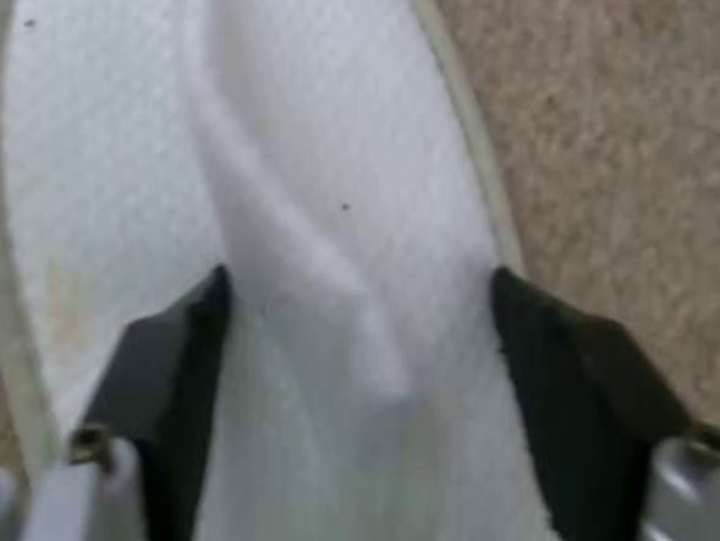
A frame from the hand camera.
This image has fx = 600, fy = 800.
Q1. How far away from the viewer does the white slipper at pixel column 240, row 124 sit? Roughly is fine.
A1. I'd say 14 cm.

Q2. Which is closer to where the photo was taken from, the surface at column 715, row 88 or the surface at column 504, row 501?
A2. The surface at column 504, row 501, by the look of it.

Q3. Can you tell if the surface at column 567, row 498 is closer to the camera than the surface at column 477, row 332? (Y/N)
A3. Y

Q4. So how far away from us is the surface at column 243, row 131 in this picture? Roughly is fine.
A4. I'd estimate 14 cm.

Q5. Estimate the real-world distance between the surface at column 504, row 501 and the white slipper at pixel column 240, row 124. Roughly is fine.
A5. Approximately 9 cm.

